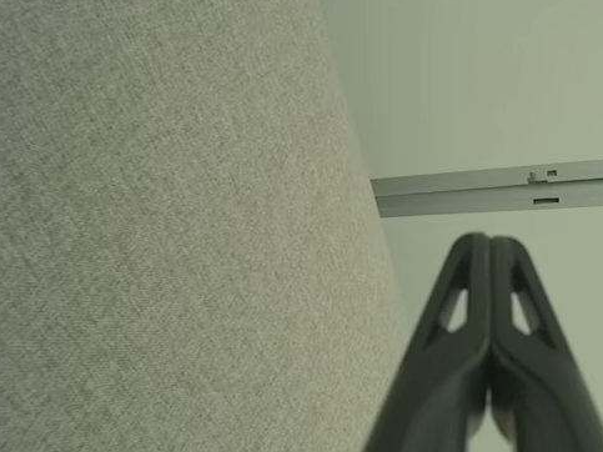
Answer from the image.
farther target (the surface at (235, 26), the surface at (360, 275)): the surface at (360, 275)
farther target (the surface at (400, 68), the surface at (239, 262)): the surface at (400, 68)
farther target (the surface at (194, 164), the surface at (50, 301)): the surface at (194, 164)
